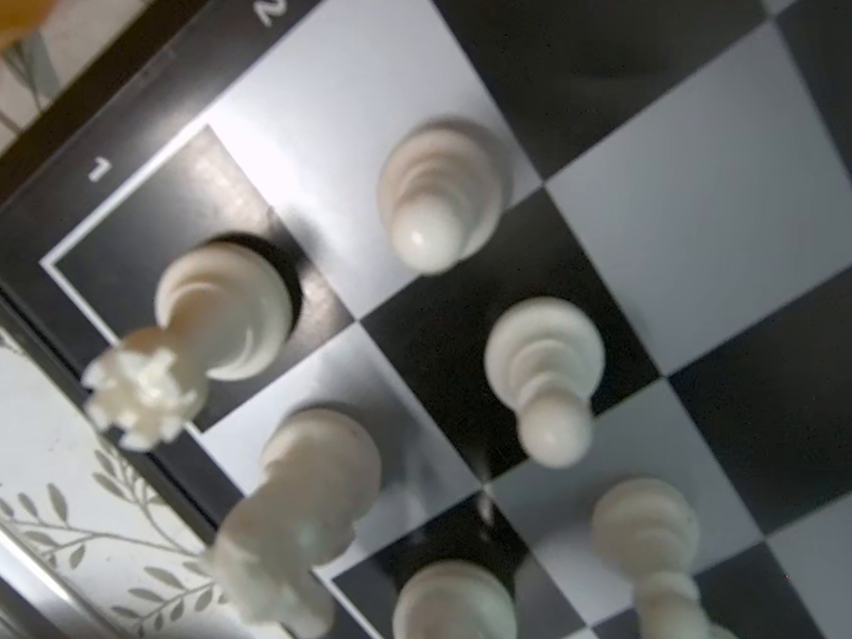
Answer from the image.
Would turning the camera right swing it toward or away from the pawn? toward
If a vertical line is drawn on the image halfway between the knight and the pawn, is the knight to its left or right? left
